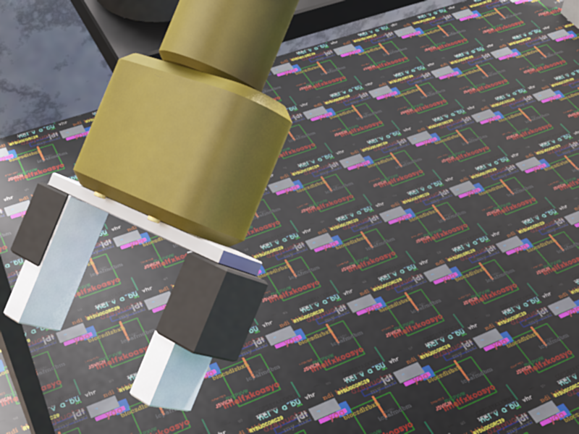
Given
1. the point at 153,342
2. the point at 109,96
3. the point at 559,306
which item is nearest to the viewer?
the point at 153,342

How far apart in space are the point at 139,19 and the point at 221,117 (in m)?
0.456

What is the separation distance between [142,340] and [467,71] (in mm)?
994

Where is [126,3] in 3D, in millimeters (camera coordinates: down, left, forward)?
(-172, 132, 779)

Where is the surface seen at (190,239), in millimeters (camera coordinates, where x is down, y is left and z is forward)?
(8, 37, 361)

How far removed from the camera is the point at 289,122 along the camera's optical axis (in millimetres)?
375

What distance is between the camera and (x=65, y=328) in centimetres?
168.1

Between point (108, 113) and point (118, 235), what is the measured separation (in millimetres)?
1457

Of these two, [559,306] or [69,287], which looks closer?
[69,287]

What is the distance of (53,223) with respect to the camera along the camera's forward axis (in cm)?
40.7

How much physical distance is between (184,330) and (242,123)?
8.0cm

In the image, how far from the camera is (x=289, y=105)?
2.088 metres

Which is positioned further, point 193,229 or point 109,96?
point 109,96

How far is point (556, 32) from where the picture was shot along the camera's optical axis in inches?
90.00

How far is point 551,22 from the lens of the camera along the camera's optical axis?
231.4cm

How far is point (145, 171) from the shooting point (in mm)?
373

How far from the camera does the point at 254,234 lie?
1.838m

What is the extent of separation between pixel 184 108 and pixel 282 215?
150.3 cm

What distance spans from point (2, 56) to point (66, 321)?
0.547m

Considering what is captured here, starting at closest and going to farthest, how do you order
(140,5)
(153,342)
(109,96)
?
1. (153,342)
2. (109,96)
3. (140,5)

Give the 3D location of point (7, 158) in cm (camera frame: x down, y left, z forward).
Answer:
(-11.8, 57.2, 195.6)

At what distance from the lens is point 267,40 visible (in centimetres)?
38.1

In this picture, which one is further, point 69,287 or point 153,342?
point 69,287
